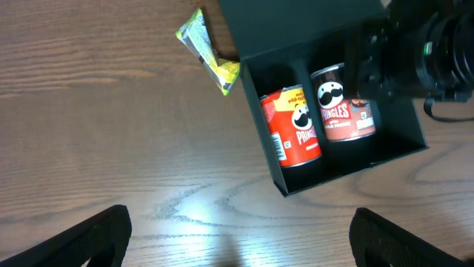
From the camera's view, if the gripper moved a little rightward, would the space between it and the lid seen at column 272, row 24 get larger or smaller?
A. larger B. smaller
B
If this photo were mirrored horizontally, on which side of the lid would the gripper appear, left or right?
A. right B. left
A
